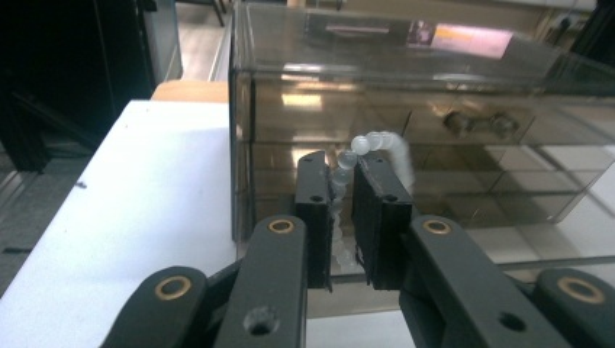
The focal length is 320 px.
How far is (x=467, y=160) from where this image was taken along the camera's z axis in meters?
0.170

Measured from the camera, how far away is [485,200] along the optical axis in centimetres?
19.5

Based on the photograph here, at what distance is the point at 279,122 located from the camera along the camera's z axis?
13.7 centimetres

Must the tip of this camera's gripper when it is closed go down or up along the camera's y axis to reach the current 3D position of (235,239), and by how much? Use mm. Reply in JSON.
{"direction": "down", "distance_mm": 37}

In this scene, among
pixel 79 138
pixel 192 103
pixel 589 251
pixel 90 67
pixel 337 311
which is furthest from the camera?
pixel 79 138

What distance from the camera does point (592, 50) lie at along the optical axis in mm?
1159

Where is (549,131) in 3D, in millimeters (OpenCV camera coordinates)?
(129, -23, 167)

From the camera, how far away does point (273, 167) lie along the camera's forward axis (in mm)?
152

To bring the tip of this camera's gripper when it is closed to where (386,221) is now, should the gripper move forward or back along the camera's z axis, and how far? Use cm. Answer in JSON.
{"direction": "back", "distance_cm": 3.1}

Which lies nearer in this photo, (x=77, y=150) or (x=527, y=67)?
(x=527, y=67)

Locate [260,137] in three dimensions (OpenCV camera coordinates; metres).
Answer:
(-0.021, -0.017, 0.140)

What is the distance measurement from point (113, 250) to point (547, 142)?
0.813ft

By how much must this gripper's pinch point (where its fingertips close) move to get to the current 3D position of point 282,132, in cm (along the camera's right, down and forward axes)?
(-2.1, -2.0, 2.9)

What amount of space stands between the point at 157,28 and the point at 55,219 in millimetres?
1225

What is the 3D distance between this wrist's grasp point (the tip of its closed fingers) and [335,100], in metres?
0.041

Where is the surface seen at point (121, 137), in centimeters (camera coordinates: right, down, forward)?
(-15.2, -3.0, 25.6)

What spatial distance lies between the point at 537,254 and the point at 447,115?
0.138 meters

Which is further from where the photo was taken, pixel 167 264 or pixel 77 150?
pixel 77 150

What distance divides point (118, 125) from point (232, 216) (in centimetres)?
16.3

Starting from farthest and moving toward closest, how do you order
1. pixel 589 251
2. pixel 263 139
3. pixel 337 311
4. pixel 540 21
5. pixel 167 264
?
pixel 540 21
pixel 589 251
pixel 167 264
pixel 263 139
pixel 337 311

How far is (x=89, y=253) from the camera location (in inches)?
6.72

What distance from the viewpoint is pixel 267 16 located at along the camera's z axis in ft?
0.654

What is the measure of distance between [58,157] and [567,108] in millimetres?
1437

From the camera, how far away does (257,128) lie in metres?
0.137

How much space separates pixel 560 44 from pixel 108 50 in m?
1.915

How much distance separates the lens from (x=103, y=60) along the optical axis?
0.997 metres

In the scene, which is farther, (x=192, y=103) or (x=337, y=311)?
(x=192, y=103)
